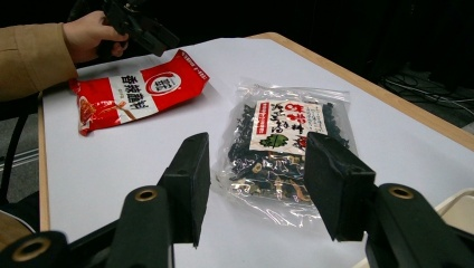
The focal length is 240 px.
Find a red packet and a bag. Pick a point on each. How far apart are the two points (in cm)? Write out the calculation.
Red packet: at (140, 93), depth ~ 41.9 cm
Bag: at (280, 145), depth ~ 30.0 cm
Gap across the image ~ 23.6 cm
Depth gap = 41.9 - 30.0 = 11.9 cm
Straight-line distance = sqrt(gap across the image**2 + depth gap**2) = sqrt(23.6**2 + 11.9**2) = 26.4 cm
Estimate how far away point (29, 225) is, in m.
0.323
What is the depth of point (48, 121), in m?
0.374
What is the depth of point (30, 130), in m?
1.326
